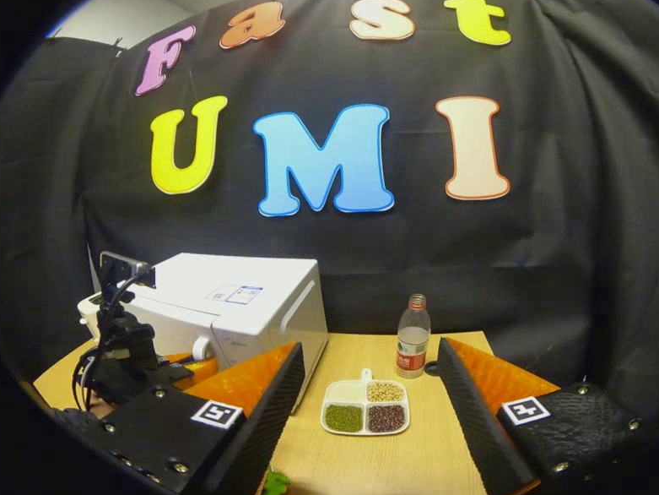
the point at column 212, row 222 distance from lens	27.5 inches
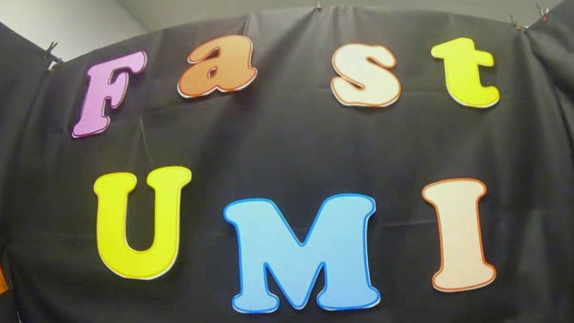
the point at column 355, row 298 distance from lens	23.5 inches
